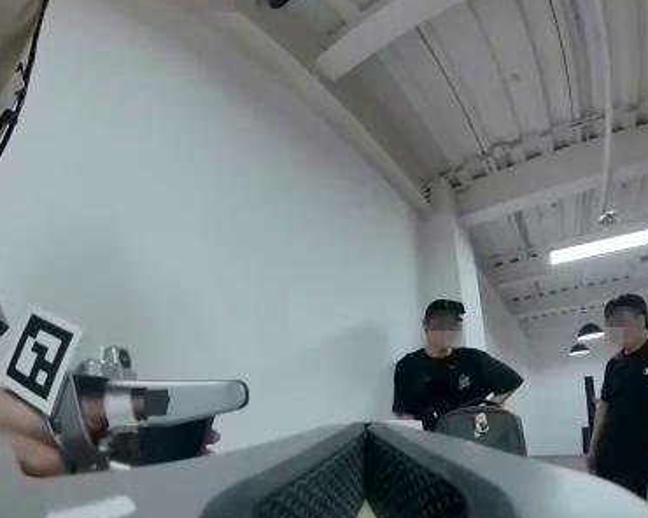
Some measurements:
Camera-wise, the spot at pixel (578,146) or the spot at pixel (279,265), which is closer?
The spot at pixel (279,265)
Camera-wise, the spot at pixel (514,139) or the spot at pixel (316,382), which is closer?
The spot at pixel (316,382)
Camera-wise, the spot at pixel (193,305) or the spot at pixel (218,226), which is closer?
The spot at pixel (193,305)
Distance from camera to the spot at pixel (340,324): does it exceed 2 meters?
No
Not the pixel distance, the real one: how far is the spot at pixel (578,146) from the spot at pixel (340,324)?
2.325 meters
